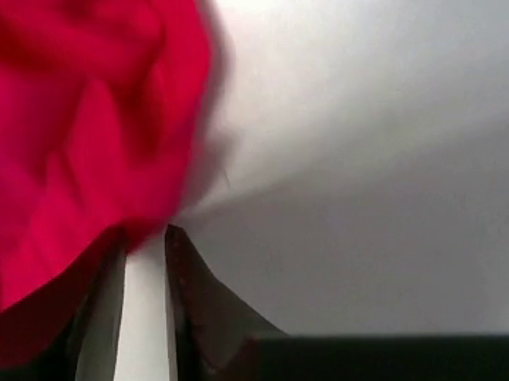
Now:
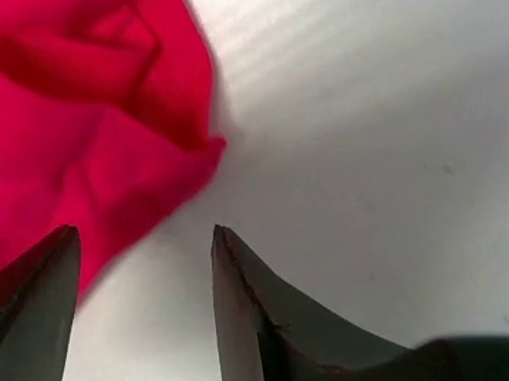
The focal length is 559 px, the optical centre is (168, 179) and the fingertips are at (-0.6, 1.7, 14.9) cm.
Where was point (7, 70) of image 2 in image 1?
out of view
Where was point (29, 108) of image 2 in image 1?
[16, 100]
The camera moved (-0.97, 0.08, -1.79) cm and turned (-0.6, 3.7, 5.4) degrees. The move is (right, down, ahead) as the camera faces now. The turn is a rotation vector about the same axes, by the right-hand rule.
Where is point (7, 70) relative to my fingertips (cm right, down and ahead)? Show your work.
Match in image 1: out of view, so can't triangulate
Estimated depth ≈ 14.8 cm
Right of the camera = (x − centre x) × depth ÷ focal length = (7 − 168) × 14.8 ÷ 559 = -4.3 cm
Down from the camera = (y − centre y) × depth ÷ focal length = (70 − 179) × 14.8 ÷ 559 = -2.9 cm
Offset = (right, down, depth) − fingertips = (-4.3, -2.9, 14.8) − (-0.6, 1.7, 14.9) = (-3.7, -4.6, -0.1) cm
Between the fingers? no
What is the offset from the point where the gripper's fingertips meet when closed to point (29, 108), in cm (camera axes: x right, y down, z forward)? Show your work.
Match in image 1: (16, 100)
Lens distortion: small
With the camera's turn undone = (16, 100) rotated by (0.6, -3.7, -5.4) degrees = (-31, 109)
Shift in x = -31 − 29 = -60 px
Pixels from centre = -31 − 168 = -199 px
Depth = (focal length × move right − pixels from centre × move ahead) ÷ shift = (559 × (-0.97) − (-199) × (-1.79)) ÷ (-60) = (-542.23 − 356.21) ÷ (-60) = -898.44 ÷ (-60) = 15.0 cm
Right of the camera = (x − centre x) × depth ÷ focal length = (29 − 168) × 15.0 ÷ 559 = -3.7 cm
Down from the camera = (y − centre y) × depth ÷ focal length = (108 − 179) × 15.0 ÷ 559 = -1.9 cm
Offset = (right, down, depth) − fingertips = (-3.7, -1.9, 15.0) − (-0.6, 1.7, 14.9) = (-3.1, -3.6, 0.1) cm
Between the fingers? no
